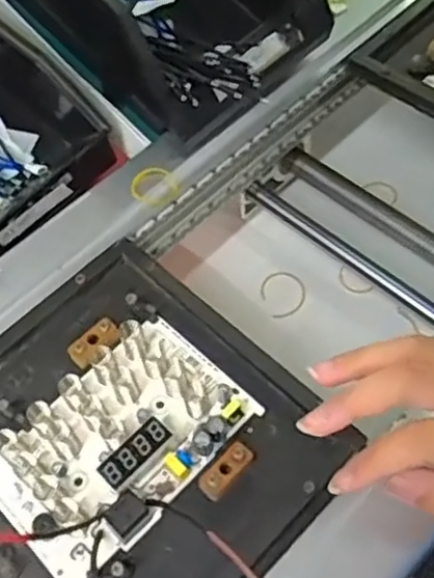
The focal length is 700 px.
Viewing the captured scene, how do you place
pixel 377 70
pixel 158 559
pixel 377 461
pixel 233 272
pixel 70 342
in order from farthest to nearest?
pixel 233 272
pixel 377 70
pixel 70 342
pixel 158 559
pixel 377 461

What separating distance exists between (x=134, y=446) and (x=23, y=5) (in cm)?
34.7

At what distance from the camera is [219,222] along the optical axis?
1.957 feet

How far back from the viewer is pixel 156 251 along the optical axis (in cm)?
49.7

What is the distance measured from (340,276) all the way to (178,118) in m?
0.186

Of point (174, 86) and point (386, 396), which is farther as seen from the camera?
point (174, 86)

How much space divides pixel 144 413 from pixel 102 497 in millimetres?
49

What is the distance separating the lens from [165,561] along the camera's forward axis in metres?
0.350

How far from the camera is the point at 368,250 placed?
0.559 m

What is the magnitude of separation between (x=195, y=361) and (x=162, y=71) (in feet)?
0.597

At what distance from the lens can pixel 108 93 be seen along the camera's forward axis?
20.33 inches

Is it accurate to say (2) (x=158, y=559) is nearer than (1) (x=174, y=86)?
Yes

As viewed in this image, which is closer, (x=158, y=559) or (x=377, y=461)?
(x=377, y=461)

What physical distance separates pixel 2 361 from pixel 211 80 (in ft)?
0.716

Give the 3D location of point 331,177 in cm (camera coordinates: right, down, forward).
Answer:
(9.3, -9.0, 56.5)

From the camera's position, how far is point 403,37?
0.544m

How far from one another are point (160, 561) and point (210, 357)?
4.55 inches

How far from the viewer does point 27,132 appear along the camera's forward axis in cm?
60.2

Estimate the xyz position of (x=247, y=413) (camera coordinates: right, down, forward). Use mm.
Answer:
(17, 69, 391)

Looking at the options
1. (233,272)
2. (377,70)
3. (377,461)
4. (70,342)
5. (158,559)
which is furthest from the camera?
(233,272)

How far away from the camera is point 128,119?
0.513 m

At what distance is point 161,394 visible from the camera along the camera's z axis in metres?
0.398

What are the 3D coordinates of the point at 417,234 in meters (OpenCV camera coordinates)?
(0.152, -0.042, 0.530)
